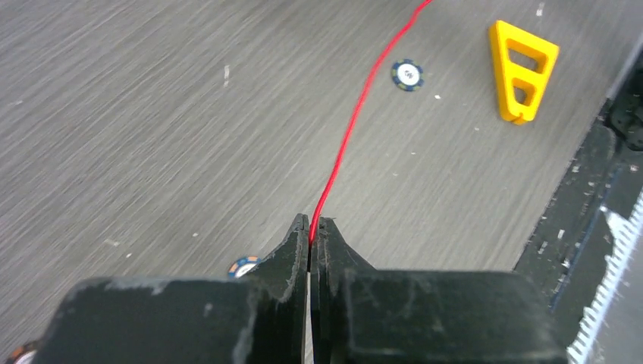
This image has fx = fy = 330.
Aligning the TCP with the yellow triangle requires a shift to the right.
The distance from the fingertips to the poker chip is 11.5 inches.
The forward distance from the fingertips along the tool axis to the yellow triangle is 11.2 inches.
